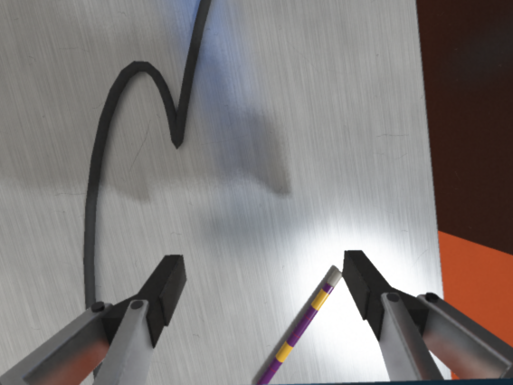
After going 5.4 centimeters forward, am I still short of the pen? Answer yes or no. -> no
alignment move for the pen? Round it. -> right: 3 centimeters and down: 8 centimeters
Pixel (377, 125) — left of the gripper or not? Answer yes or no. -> no
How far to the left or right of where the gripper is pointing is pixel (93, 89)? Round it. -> left: 12 centimeters
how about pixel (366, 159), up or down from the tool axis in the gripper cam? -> up
